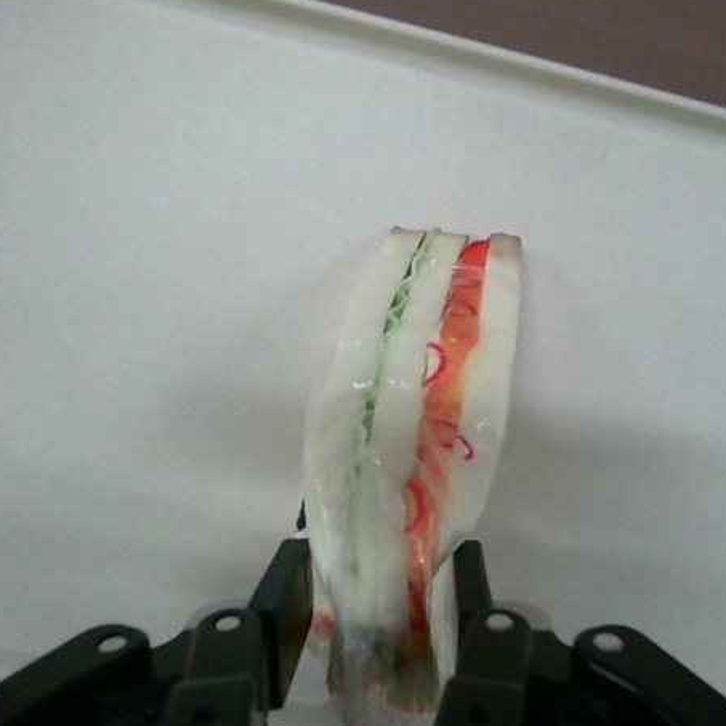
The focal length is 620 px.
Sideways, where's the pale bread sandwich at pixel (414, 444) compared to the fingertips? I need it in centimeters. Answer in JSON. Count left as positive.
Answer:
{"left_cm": -0.8}
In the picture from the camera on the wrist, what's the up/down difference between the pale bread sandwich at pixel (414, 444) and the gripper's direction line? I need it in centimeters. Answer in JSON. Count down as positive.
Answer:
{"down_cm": -3.8}
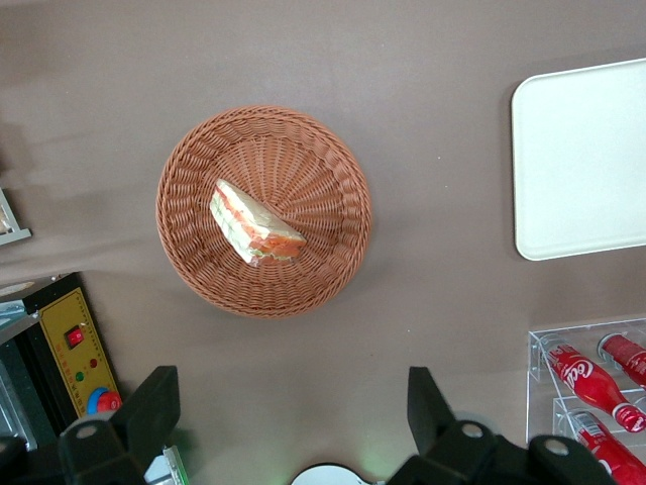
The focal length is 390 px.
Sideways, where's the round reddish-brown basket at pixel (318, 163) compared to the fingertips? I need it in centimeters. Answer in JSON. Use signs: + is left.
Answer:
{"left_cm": -0.4}
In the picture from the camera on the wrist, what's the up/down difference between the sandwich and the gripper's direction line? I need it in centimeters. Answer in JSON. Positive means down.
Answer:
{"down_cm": -2.9}
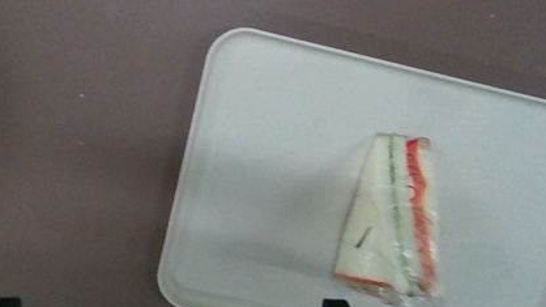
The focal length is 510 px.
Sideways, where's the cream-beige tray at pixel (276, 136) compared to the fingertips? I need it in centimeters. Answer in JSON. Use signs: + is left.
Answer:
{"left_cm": -7.0}
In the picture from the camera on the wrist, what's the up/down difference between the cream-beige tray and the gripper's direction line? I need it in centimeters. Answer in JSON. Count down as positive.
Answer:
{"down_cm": -0.8}
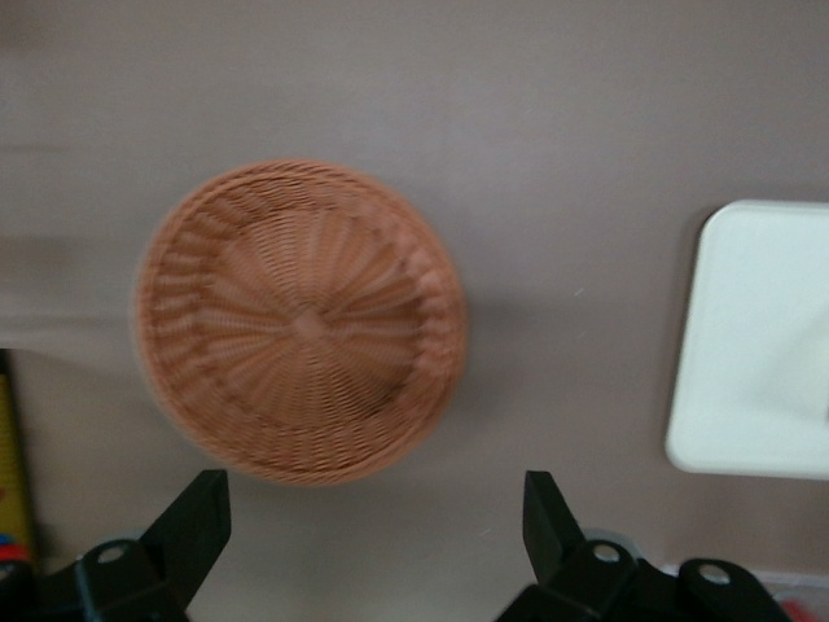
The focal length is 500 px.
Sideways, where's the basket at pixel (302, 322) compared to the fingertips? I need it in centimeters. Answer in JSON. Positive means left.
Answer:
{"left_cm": 9.7}
